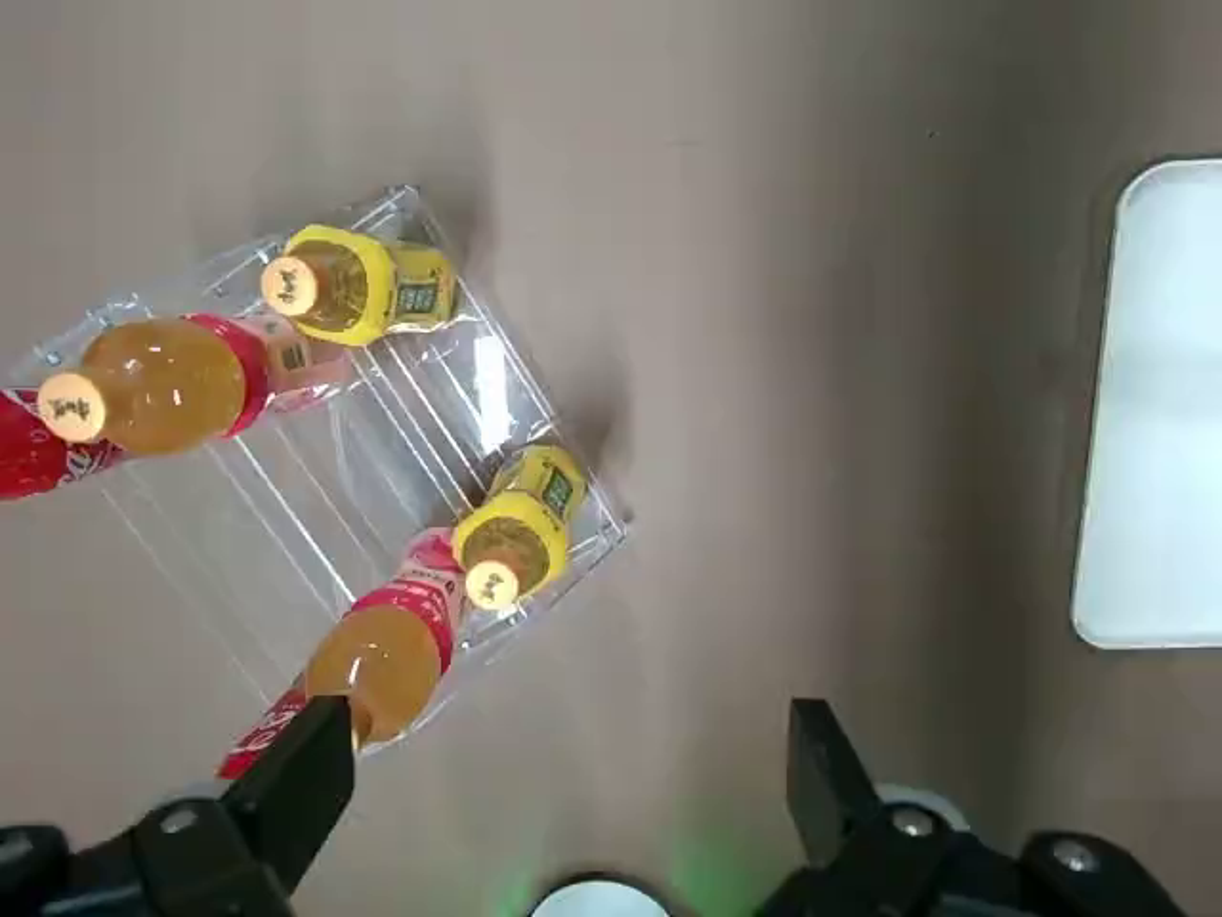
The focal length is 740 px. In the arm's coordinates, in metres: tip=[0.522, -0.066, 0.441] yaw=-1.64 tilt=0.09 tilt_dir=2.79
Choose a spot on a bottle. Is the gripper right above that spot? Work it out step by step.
Bottle: pixel (510, 545)
Spot straight below the gripper: (627, 413)
Offset right in the picture ~ -0.061 m
Offset up in the picture ~ -0.046 m
Picture right, in the arm's axes = (cos(yaw), sin(yaw)) = (cos(-1.64), sin(-1.64)) = (-0.069, -0.998)
Picture up, in the arm's axes = (-sin(yaw), cos(yaw)) = (0.998, -0.069)
Move = offset right * picture right + offset up * picture up = -0.061 * (-0.069, -0.998) + (-0.046) * (0.998, -0.069) = (-0.042, 0.064) m
Target = tip + move = (0.522, -0.066) + (-0.042, 0.064) = (0.480, -0.002) m
Distance to move = sqrt((-0.042)**2 + 0.064**2) = 0.077 m
Lined up (within 0.02 m)? 0.077 >= 0.02, so no
